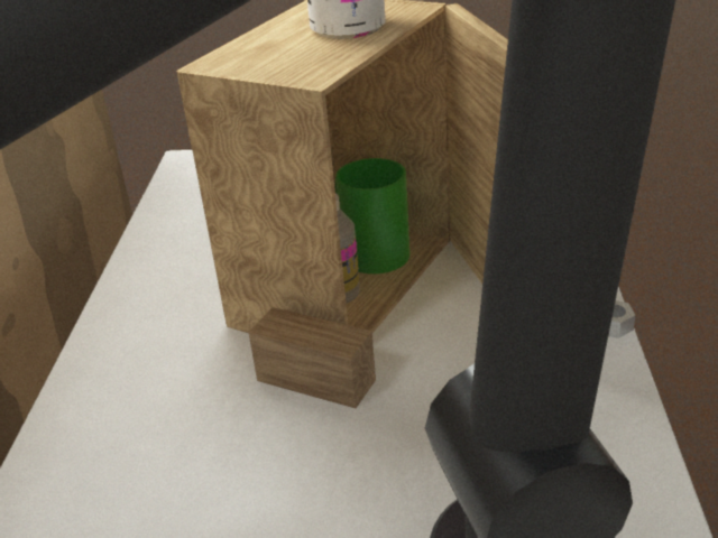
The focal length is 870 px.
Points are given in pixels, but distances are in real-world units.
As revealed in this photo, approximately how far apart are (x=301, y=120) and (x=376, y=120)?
0.295 m

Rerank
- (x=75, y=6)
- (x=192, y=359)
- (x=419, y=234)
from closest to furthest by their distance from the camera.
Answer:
1. (x=75, y=6)
2. (x=192, y=359)
3. (x=419, y=234)

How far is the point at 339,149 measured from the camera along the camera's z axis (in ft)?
3.665

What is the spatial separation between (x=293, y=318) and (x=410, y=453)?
0.185m

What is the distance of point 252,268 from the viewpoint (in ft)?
3.012

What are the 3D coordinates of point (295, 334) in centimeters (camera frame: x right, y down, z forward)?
(-6.3, 6.5, 86.3)

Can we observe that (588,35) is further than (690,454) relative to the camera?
No

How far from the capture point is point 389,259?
3.421 ft

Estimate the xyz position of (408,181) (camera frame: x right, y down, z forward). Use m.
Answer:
(0.063, -0.110, 1.089)

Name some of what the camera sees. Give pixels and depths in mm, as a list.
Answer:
- block (313,356): 847 mm
- mug (376,212): 1004 mm

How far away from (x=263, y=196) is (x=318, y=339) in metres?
0.150

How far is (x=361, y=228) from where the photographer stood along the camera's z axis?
1018mm

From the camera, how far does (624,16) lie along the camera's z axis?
0.411 m

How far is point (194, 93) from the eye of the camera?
83.1 centimetres

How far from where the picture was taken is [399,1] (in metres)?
0.969

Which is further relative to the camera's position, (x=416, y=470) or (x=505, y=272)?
(x=416, y=470)

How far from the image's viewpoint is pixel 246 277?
3.054ft

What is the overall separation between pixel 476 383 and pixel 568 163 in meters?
0.180
